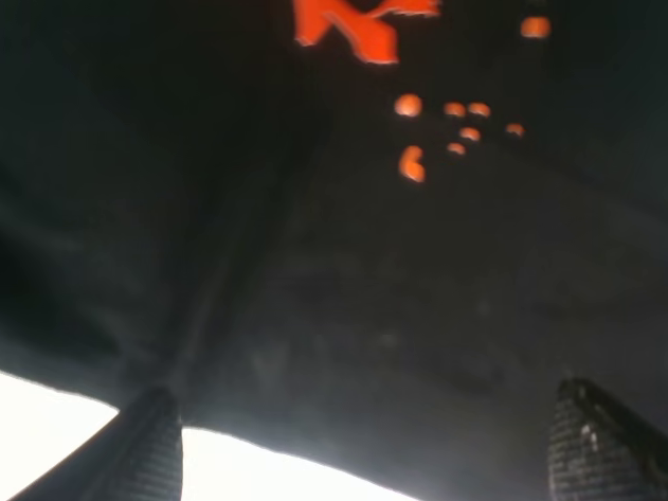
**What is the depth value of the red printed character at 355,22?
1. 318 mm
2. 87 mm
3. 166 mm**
3.

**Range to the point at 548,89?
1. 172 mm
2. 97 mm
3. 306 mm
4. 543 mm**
1.

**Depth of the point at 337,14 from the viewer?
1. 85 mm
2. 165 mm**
2.

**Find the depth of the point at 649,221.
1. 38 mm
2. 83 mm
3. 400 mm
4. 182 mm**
4.

